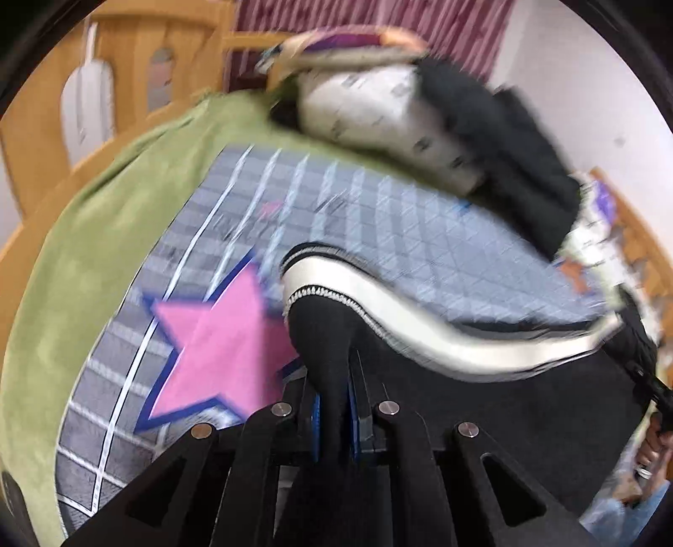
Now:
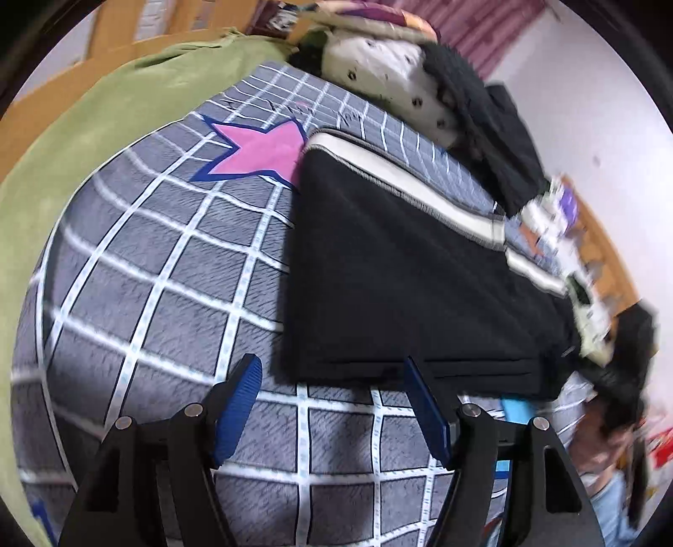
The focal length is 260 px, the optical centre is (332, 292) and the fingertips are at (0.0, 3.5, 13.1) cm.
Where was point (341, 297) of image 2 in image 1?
out of view
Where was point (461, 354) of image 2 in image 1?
out of view
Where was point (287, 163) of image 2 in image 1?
[239, 361]
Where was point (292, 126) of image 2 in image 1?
[245, 279]
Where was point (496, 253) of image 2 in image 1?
[533, 379]
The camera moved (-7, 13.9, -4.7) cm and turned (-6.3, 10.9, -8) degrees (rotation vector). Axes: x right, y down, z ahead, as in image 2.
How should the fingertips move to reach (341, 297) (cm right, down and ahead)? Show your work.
Match in image 1: out of view, so can't triangulate
Estimated depth ≈ 13.7 cm
Right of the camera = (x - centre x) × depth / focal length = (341 - 332) × 13.7 / 260 = 0.5 cm
Down from the camera = (y - centre y) × depth / focal length = (297 - 292) × 13.7 / 260 = 0.3 cm
From the fingertips = (right, down, depth) - fingertips = (0.5, 0.3, 13.7) - (0.0, 3.5, 13.1) = (0.5, -3.2, 0.6) cm
Between the fingers? no
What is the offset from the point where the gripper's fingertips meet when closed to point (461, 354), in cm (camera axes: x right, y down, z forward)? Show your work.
Match in image 1: out of view, so can't triangulate
Estimated depth ≈ 15.5 cm
Right of the camera ≈ 8.7 cm
Down from the camera ≈ 4.1 cm
From the fingertips = (right, down, depth) - fingertips = (8.7, 4.1, 15.5) - (0.0, 3.5, 13.1) = (8.7, 0.6, 2.4) cm
Between the fingers? no
